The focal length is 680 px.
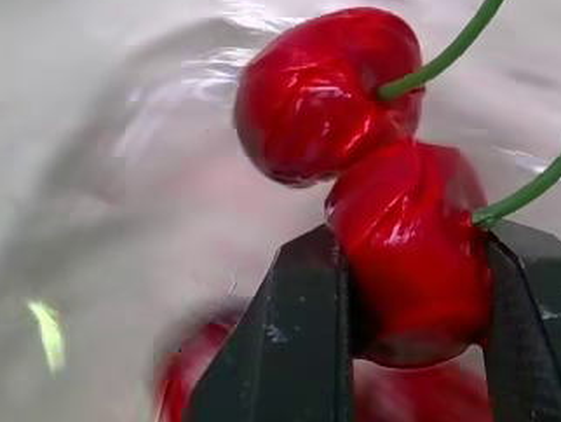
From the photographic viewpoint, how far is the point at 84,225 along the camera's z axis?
0.153 metres

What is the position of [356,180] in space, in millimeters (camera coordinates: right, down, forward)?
(10, -4, 89)

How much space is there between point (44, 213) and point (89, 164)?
14 mm

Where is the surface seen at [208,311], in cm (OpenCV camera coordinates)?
(-1.5, 2.1, 14.9)

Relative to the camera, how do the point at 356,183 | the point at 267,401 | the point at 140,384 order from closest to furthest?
1. the point at 267,401
2. the point at 356,183
3. the point at 140,384

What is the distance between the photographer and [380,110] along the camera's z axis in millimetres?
94

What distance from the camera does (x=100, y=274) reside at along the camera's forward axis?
0.152 m

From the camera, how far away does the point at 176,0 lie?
155 mm

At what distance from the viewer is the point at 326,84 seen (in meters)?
0.093

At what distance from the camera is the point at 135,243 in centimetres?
15.2

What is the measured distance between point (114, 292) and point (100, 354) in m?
0.013

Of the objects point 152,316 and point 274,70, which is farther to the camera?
point 152,316

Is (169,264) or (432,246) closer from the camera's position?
(432,246)

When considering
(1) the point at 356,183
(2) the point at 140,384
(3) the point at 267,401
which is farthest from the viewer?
(2) the point at 140,384

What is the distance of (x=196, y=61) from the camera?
0.508 feet

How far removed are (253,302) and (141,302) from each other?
80mm

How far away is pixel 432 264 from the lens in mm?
80

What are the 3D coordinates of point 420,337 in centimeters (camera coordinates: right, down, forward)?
(1.7, 1.6, 8.3)

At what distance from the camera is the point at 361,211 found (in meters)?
0.085

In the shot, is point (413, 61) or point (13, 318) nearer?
point (413, 61)

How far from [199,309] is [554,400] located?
0.098m

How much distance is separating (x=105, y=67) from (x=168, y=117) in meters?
0.018
